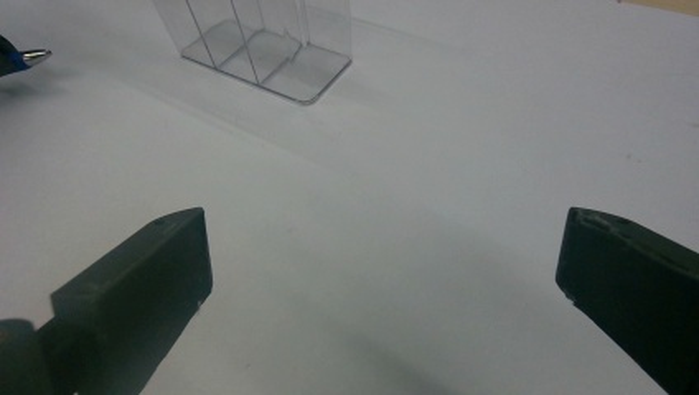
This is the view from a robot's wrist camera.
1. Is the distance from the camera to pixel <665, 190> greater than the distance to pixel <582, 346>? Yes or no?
yes
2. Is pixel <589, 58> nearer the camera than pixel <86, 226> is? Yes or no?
no
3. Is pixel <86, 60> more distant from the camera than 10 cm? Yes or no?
yes
